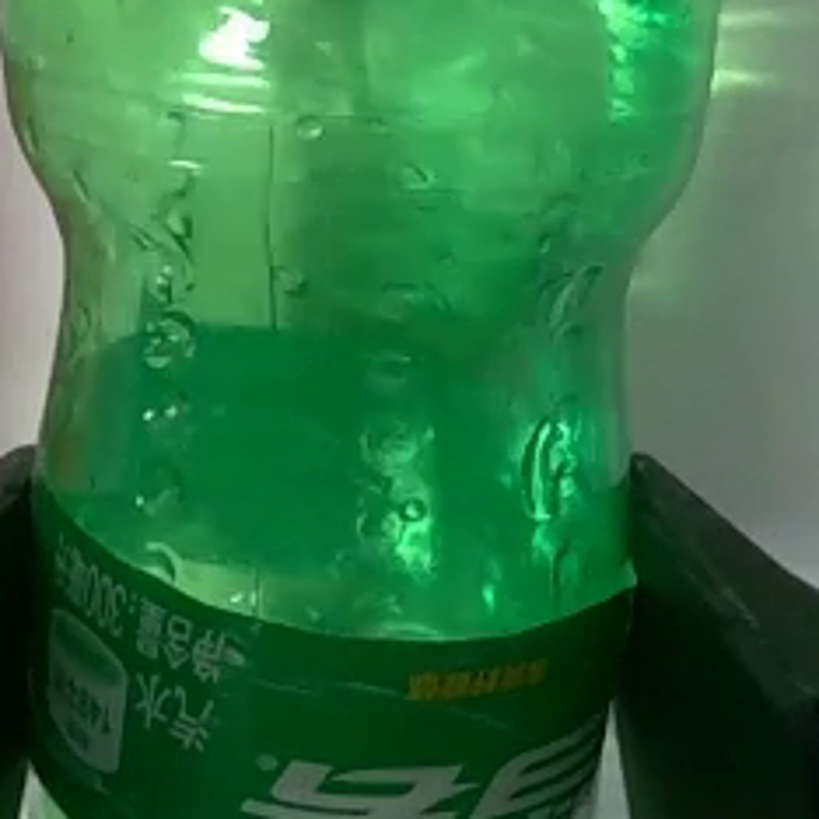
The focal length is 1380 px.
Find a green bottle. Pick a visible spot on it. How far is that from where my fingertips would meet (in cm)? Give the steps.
Where the fingertips would meet: pixel (329, 488), depth ≈ 14.9 cm
Green bottle: pixel (358, 61), depth ≈ 9.8 cm
Forward = object depth - fingertip depth = 9.8 - 14.9 = -5.1 cm
Right of the fingertips ≈ 0.4 cm
Down from the fingertips ≈ -3.7 cm
Distance = sqrt(forward^2 + right^2 + down^2) = sqrt((-5.1)^2 + 0.4^2 + (-3.7)^2) = 6.3 cm
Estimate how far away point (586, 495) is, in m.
0.113
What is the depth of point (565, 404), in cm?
11.2
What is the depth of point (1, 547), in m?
0.117
